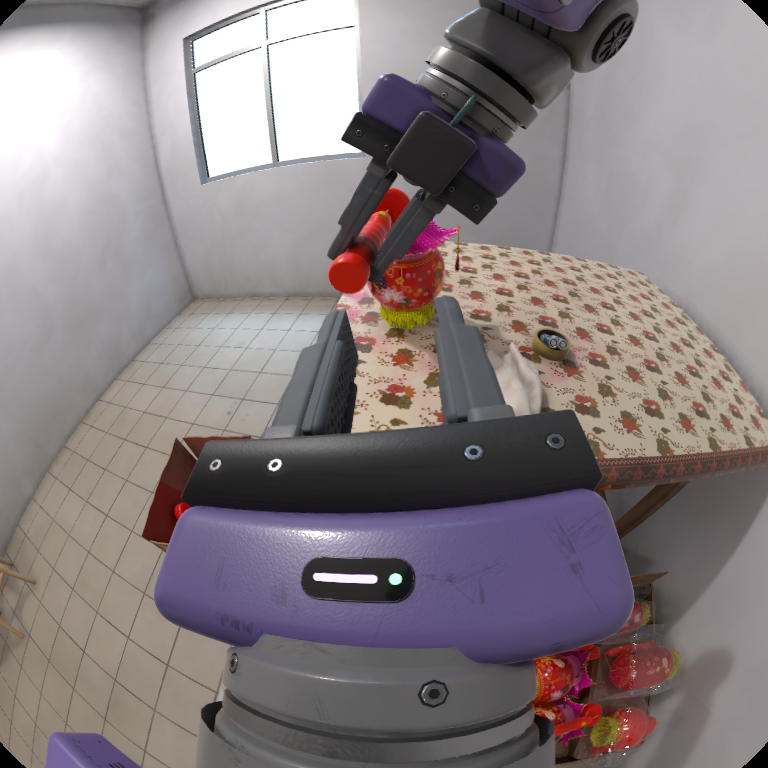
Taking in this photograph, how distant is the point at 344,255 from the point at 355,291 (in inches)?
0.99

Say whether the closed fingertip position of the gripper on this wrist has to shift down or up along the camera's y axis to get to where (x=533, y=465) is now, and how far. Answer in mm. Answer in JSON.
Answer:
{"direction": "down", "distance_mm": 43}

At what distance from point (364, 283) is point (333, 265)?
2.3cm

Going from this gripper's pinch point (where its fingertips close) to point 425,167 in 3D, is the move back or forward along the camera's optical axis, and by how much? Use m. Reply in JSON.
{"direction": "back", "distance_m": 0.023}

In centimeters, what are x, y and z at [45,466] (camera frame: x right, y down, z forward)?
(-196.1, 47.8, 102.6)

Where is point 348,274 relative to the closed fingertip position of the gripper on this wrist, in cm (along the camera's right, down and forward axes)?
(-2.8, -4.3, 4.3)

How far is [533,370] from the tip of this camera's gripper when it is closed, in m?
0.260

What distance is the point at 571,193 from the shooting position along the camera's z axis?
4.109 ft

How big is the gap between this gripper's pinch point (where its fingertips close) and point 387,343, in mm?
281

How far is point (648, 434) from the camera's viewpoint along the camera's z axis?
0.949ft

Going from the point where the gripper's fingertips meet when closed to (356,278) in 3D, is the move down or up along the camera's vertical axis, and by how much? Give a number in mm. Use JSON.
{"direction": "up", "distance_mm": 41}

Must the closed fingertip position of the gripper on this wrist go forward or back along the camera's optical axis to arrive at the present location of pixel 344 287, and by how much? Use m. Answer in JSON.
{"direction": "forward", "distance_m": 0.051}

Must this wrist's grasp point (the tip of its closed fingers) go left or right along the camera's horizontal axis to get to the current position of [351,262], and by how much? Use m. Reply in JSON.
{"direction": "left", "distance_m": 0.025}

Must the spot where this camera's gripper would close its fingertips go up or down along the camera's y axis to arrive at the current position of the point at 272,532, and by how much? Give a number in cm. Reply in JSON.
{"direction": "down", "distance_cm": 5.5}

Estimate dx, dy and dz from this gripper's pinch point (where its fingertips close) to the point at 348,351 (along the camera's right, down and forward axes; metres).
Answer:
(-0.021, 0.012, -0.012)

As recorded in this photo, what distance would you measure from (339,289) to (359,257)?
2.5 cm

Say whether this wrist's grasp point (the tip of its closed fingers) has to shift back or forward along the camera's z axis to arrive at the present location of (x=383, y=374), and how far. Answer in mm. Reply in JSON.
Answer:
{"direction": "forward", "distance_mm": 233}

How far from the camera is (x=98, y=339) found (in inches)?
56.33

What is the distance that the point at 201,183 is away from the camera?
1.654 metres

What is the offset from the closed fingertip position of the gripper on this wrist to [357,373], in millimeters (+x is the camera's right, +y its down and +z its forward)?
(-37, 14, 236)
